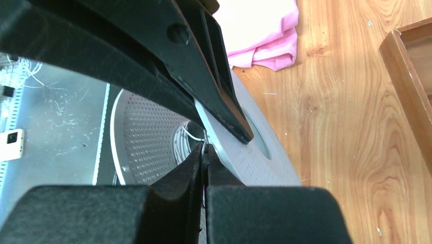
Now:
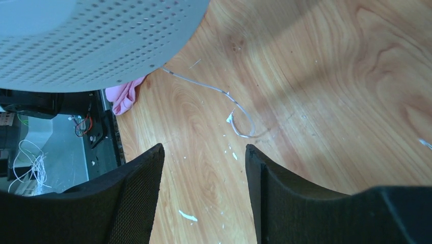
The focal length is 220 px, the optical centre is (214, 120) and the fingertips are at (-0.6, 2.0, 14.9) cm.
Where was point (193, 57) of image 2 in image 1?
[271, 88]
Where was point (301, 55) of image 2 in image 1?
[348, 147]
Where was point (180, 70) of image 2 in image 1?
[254, 88]
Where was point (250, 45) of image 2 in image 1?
[320, 115]
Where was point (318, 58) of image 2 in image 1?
[356, 156]
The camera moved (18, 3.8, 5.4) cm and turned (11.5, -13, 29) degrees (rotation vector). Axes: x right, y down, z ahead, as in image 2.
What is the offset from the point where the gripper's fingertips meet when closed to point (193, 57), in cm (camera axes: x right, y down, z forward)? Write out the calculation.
Same point in image 1: (271, 88)
Lens distortion: small
Corrected for the turn = (271, 88) rotated by (-11.5, 13, -29) degrees = (311, 92)
Parallax in x = 311 − 193 = 118 px
Pixels from centre = 311 − 214 = 97 px
Depth = (focal length × move right − pixels from centre × move ahead) ÷ parallax = (220 × 18 − 97 × 5.4) ÷ 118 = (3960 − 523.8) ÷ 118 = 3436.2 ÷ 118 = 29.1 cm
Right of the camera = (x − centre x) × depth ÷ focal length = (193 − 214) × 29.1 ÷ 220 = -2.8 cm
Down from the camera = (y − centre y) × depth ÷ focal length = (57 − 120) × 29.1 ÷ 220 = -8.3 cm
Offset = (right, down, depth) − fingertips = (-2.8, -8.3, 29.1) − (-0.6, 2.0, 14.9) = (-2.2, -10.3, 14.2) cm
Between the fingers? no
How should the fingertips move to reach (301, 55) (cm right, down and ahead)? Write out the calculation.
Same point in image 1: (348, 147)
Lens distortion: small
Corrected for the turn = (348, 147) rotated by (-11.5, 13, -29) degrees = (437, 102)
Parallax in x = 437 − 301 = 136 px
Pixels from centre = 437 − 214 = 223 px
Depth = (focal length × move right − pixels from centre × move ahead) ÷ parallax = (220 × 18 − 223 × 5.4) ÷ 136 = (3960 − 1204.2) ÷ 136 = 2755.8 ÷ 136 = 20.3 cm
Right of the camera ≈ 8.2 cm
Down from the camera ≈ -6.1 cm
Offset = (right, down, depth) − fingertips = (8.2, -6.1, 20.3) − (-0.6, 2.0, 14.9) = (8.8, -8.1, 5.4) cm
Between the fingers? no
